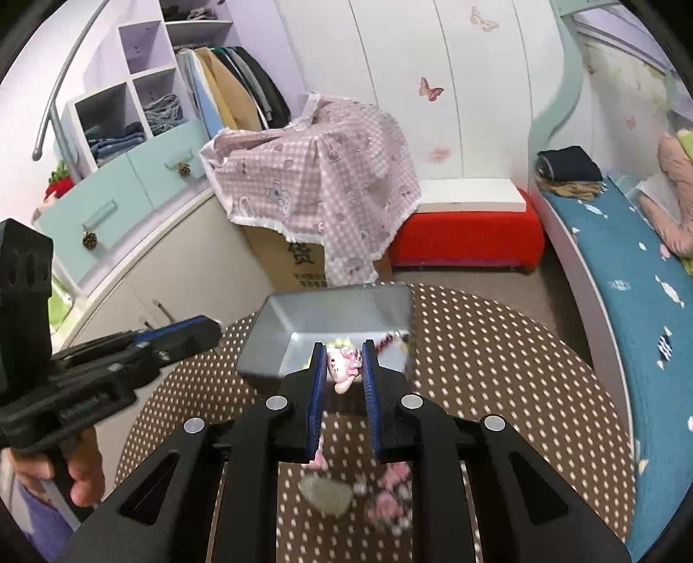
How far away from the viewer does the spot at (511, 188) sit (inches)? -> ~41.7 inches
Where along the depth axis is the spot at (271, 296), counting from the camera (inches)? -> ~10.6 inches
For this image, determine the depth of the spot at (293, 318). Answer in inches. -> ~11.4 inches
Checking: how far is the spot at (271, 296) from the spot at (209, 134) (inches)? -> ~38.7 inches
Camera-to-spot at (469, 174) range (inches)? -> ~48.5 inches
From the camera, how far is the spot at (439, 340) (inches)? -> ~10.0 inches
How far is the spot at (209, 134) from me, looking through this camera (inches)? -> ~33.8 inches
